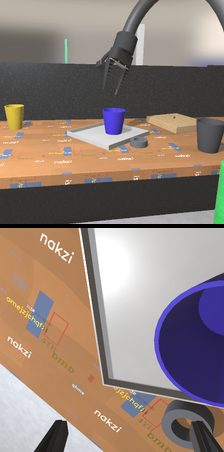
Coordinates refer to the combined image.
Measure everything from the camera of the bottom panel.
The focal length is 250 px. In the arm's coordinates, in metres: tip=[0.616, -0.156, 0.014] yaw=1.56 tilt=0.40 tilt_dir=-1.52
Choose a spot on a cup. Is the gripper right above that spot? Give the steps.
Cup: at (218, 341)
Going straight down, the gripper lands at: (179, 336)
Gap right in the image ≈ 0.027 m
Gap up in the image ≈ -0.017 m
Image right, in the arm's axes = (cos(yaw), sin(yaw)) = (cos(1.56), sin(1.56)) = (0.011, 1.000)
Image up, in the arm's axes = (-sin(yaw), cos(yaw)) = (-1.000, 0.011)
Move = gap right × image right + gap up × image up = 0.027 × (0.011, 1.000) + (-0.017) × (-1.000, 0.011) = (0.017, 0.027) m
Target = tip + move = (0.616, -0.156) + (0.017, 0.027) = (0.633, -0.129) m
Distance to move = √(0.017² + 0.027²) = 0.032 m
Lined up (within 0.02 m)? 0.032 ≥ 0.02, so no
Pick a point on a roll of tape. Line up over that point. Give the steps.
Roll of tape: at (187, 412)
Going straight down, the gripper lands at: (179, 336)
Gap right in the image ≈ 0.010 m
Gap up in the image ≈ -0.102 m
Image right, in the arm's axes = (cos(yaw), sin(yaw)) = (cos(1.56), sin(1.56)) = (0.011, 1.000)
Image up, in the arm's axes = (-sin(yaw), cos(yaw)) = (-1.000, 0.011)
Move = gap right × image right + gap up × image up = 0.010 × (0.011, 1.000) + (-0.102) × (-1.000, 0.011) = (0.102, 0.009) m
Target = tip + move = (0.616, -0.156) + (0.102, 0.009) = (0.718, -0.147) m
Distance to move = √(0.102² + 0.009²) = 0.102 m
Lined up before moving (within 0.02 m)? 0.102 ≥ 0.02, so no
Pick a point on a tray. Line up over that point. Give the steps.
Tray: at (149, 283)
Going straight down, the gripper lands at: (179, 336)
Gap right in the image ≈ -0.041 m
Gap up in the image ≈ 0.024 m
Image right, in the arm's axes = (cos(yaw), sin(yaw)) = (cos(1.56), sin(1.56)) = (0.011, 1.000)
Image up, in the arm's axes = (-sin(yaw), cos(yaw)) = (-1.000, 0.011)
Move = gap right × image right + gap up × image up = -0.041 × (0.011, 1.000) + 0.024 × (-1.000, 0.011) = (-0.024, -0.041) m
Target = tip + move = (0.616, -0.156) + (-0.024, -0.041) = (0.592, -0.197) m
Distance to move = √((-0.024)² + (-0.041)²) = 0.048 m
Lined up before moving (within 0.02 m)? 0.048 ≥ 0.02, so no
